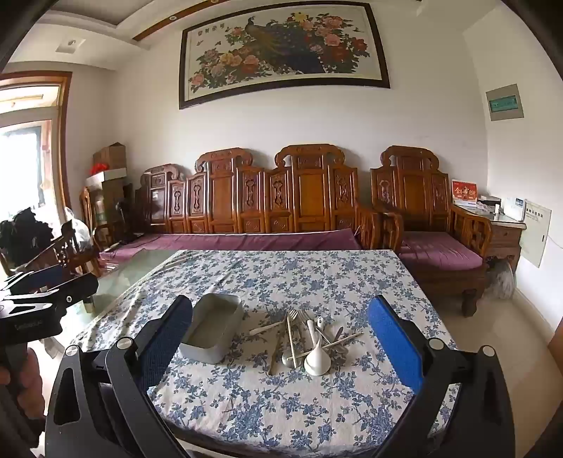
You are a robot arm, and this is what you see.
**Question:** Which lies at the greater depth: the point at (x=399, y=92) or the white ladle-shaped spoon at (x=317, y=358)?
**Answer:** The point at (x=399, y=92)

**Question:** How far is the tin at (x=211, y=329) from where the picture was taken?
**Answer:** 51.4 centimetres

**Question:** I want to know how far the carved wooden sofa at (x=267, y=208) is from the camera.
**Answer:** 162.8 centimetres

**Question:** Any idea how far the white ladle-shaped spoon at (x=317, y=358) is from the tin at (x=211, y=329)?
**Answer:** 28.4 centimetres

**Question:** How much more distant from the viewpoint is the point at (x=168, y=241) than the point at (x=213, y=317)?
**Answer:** 101.7 centimetres

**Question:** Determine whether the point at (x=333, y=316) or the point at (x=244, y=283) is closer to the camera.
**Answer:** The point at (x=333, y=316)

